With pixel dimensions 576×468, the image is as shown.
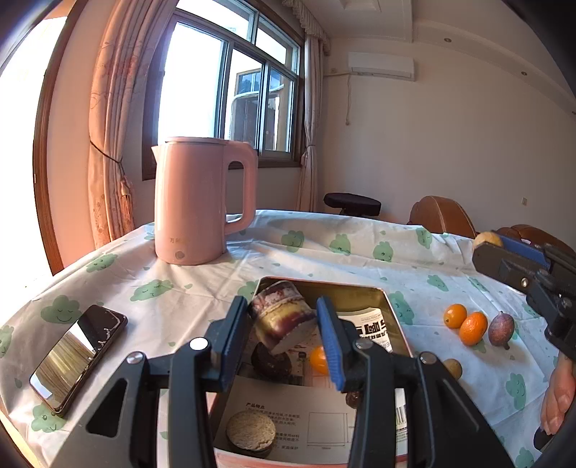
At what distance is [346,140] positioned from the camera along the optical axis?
2.301m

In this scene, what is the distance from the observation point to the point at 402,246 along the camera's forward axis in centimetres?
41.9

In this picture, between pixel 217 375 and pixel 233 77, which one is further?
pixel 233 77

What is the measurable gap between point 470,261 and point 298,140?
86.69 inches

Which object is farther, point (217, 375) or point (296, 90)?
point (296, 90)

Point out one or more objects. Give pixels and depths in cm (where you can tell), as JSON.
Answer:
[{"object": "phone", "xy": [77, 356]}, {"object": "pink-rimmed tray", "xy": [385, 304], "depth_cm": 22.5}, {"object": "pale cut disc", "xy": [251, 430], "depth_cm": 10.2}, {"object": "dark round fruit", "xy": [270, 362], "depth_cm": 16.2}, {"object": "purple fruit", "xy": [500, 329]}, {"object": "pink kettle", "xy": [196, 198], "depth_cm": 32.8}]

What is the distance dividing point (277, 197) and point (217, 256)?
5.734 feet

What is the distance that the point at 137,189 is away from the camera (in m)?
0.842

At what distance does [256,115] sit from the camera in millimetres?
1663

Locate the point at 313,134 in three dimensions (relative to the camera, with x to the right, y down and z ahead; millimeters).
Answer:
(349, -1212, 2157)

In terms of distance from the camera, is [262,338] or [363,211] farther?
[363,211]

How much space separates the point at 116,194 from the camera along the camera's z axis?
0.673m

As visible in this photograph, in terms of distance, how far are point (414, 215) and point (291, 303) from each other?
2175 millimetres

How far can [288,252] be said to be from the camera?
406 mm

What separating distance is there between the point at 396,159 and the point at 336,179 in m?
0.777

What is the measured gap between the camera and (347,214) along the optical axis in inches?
82.30

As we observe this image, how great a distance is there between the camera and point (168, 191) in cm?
31.0

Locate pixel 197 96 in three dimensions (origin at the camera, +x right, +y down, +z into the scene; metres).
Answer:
(-0.526, -0.936, 1.069)
